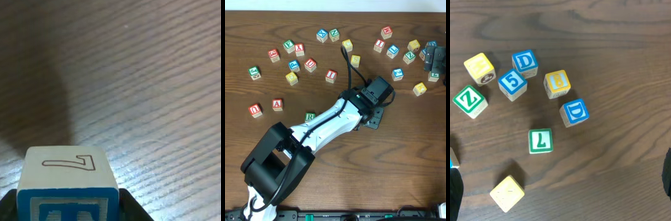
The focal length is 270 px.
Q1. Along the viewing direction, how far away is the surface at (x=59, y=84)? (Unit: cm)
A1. The depth is 12.8 cm.

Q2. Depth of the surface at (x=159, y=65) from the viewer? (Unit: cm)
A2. Somewhere near 14.1 cm.

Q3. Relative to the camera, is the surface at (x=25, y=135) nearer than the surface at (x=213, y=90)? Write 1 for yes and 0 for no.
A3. 1

